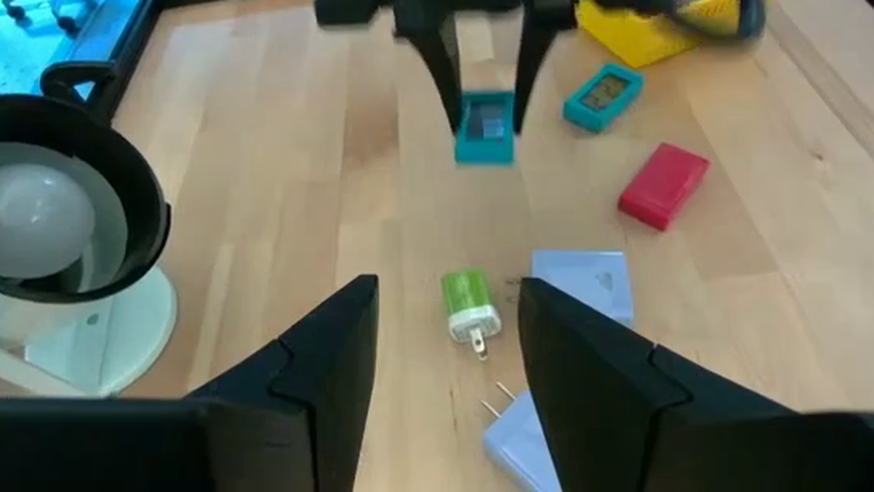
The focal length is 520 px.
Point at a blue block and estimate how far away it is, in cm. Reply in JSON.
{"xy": [484, 139], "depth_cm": 30.9}
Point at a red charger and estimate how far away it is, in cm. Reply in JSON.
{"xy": [662, 185], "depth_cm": 34.9}
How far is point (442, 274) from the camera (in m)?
0.351
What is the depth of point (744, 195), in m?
0.352
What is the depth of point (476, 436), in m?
0.285
